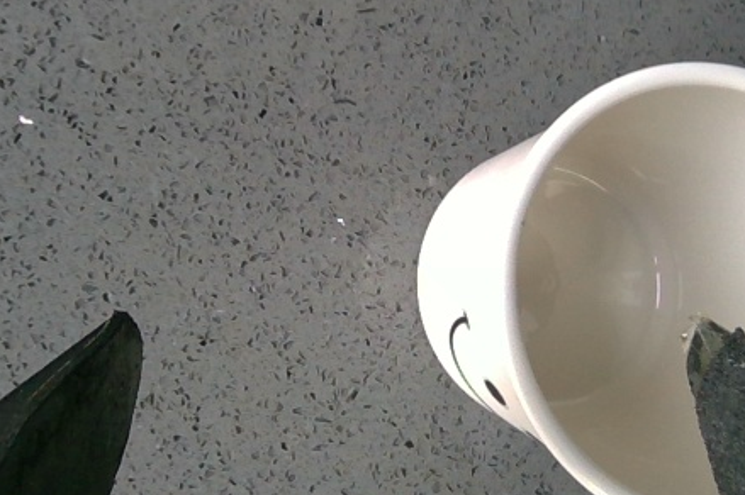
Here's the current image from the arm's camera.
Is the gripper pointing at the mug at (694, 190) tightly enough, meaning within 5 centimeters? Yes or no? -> no
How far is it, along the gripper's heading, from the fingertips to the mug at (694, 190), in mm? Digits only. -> 80
